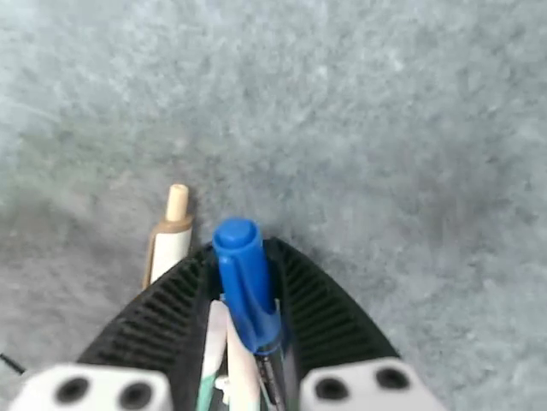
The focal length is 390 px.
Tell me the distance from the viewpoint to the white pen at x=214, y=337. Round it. about 0.13 m
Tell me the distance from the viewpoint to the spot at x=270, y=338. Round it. about 0.13 m
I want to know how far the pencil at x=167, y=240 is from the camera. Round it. about 0.12 m
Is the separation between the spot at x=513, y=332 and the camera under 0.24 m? yes
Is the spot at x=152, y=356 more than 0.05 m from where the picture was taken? yes
